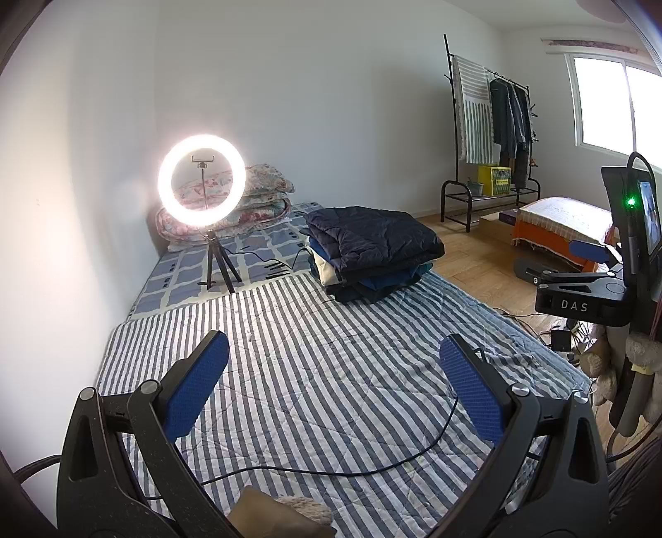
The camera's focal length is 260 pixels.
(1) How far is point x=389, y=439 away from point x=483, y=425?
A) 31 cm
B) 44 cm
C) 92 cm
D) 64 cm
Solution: A
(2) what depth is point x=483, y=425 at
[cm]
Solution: 6 cm.
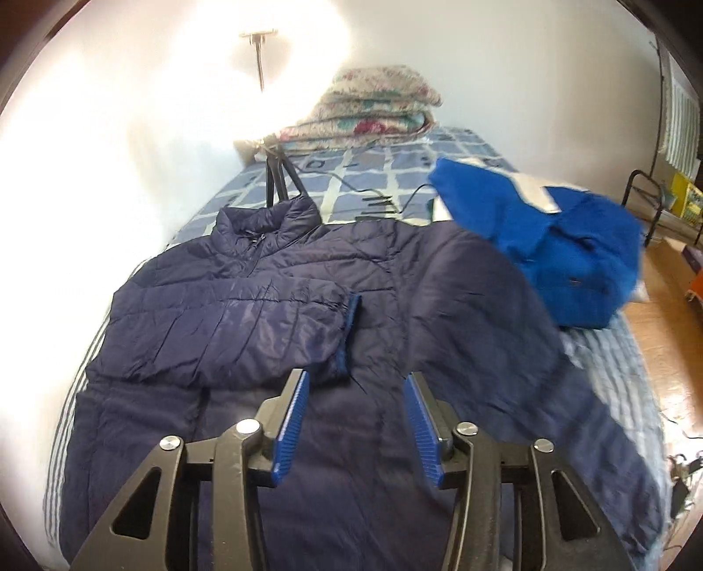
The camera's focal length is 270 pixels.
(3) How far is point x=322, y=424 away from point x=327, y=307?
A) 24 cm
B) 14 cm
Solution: B
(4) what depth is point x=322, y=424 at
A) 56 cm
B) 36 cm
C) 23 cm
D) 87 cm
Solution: C
